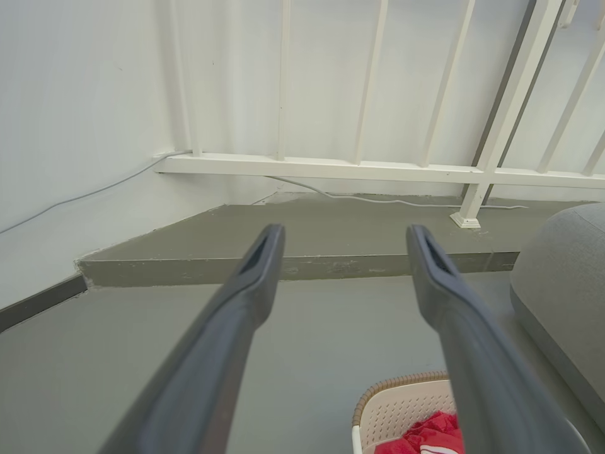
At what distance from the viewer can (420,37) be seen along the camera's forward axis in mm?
788

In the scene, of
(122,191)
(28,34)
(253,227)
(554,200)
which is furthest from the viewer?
(554,200)

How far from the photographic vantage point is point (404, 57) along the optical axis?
813 millimetres

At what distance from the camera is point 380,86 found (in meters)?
0.849

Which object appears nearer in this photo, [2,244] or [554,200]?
[2,244]

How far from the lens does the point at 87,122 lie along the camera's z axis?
1.770ft

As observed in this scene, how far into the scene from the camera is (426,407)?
1.441ft

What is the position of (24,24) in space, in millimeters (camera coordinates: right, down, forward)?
(-384, -278, 424)

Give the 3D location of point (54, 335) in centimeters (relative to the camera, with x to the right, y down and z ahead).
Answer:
(-44.6, 19.6, 58.4)

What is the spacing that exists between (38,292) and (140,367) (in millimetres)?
253

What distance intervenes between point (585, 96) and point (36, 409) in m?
1.351

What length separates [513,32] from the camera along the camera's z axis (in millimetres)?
745

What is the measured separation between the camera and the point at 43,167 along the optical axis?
519mm

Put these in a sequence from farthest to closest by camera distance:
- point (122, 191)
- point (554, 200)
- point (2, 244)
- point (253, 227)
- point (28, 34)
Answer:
point (554, 200) → point (253, 227) → point (122, 191) → point (2, 244) → point (28, 34)

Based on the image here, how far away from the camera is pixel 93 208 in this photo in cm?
61.2

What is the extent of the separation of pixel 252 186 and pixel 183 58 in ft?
1.227

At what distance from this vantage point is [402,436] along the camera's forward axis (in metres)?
0.443

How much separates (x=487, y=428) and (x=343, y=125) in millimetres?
923

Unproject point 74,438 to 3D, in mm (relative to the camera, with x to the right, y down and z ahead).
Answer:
(-322, 298, 450)

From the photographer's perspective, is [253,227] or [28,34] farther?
[253,227]

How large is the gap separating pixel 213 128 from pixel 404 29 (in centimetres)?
56.5

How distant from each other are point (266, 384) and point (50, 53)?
0.613m

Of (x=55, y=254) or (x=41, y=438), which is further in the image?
(x=55, y=254)
